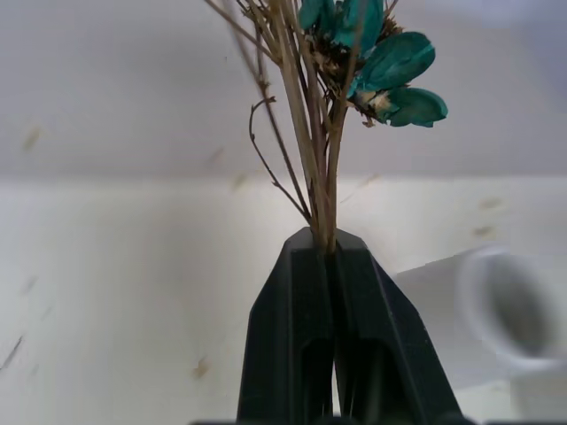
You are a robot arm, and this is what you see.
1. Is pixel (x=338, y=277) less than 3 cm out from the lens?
No.
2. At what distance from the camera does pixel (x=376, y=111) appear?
Judging by eye, pixel (x=376, y=111) is 10 cm from the camera.
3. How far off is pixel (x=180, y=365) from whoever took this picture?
Looking through the camera, pixel (x=180, y=365) is about 21 cm away.
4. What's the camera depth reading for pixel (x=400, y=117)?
The range from the camera to pixel (x=400, y=117) is 10 cm.
